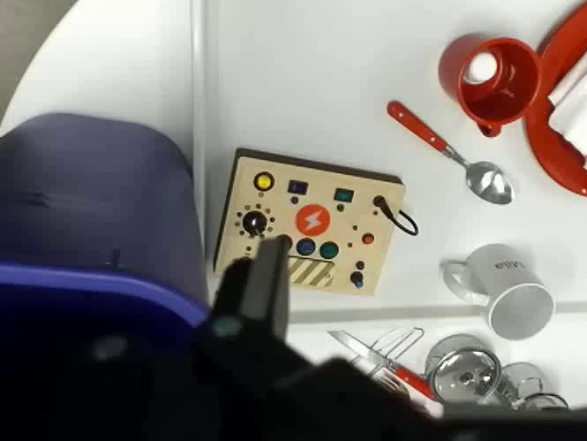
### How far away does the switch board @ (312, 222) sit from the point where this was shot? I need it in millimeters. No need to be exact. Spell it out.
Seven hundred sixty-three millimetres

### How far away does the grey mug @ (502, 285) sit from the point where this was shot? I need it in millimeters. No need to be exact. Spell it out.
Seven hundred sixty-eight millimetres

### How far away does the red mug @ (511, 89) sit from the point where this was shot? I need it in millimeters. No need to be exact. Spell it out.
Six hundred ninety-one millimetres

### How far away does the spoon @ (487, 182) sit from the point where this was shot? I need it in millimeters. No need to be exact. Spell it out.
Seven hundred sixty-one millimetres

